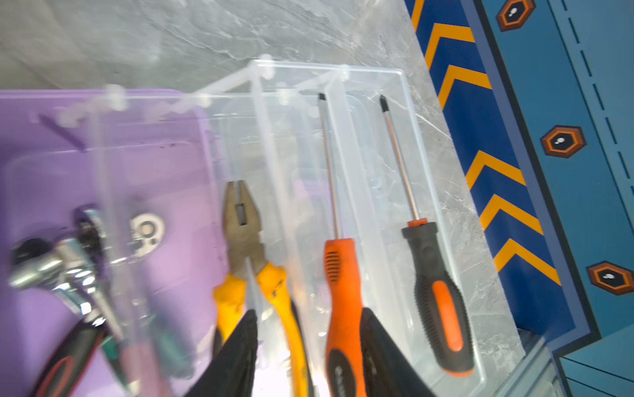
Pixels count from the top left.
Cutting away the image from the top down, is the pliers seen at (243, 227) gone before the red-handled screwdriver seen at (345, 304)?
yes
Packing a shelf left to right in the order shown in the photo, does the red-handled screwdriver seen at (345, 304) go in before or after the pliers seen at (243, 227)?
after
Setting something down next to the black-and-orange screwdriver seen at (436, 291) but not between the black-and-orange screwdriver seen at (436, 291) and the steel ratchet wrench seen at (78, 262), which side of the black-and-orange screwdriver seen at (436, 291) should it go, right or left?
right
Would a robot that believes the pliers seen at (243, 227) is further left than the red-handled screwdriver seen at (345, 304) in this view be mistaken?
no
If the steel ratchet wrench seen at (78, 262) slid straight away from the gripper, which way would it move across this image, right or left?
left
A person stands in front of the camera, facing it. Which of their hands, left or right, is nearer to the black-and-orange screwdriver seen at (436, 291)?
left
